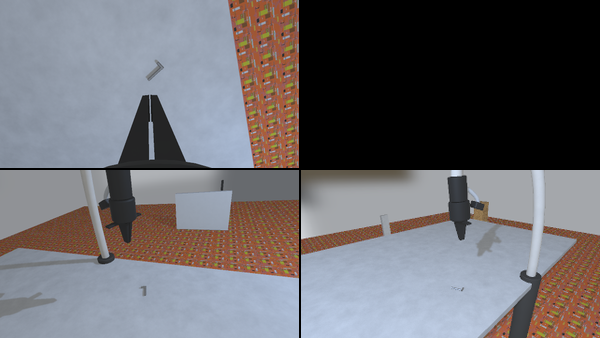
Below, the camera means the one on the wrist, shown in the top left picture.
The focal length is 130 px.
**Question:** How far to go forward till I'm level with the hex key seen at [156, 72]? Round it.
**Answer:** approximately 0.20 meters

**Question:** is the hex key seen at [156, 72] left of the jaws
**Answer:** nope

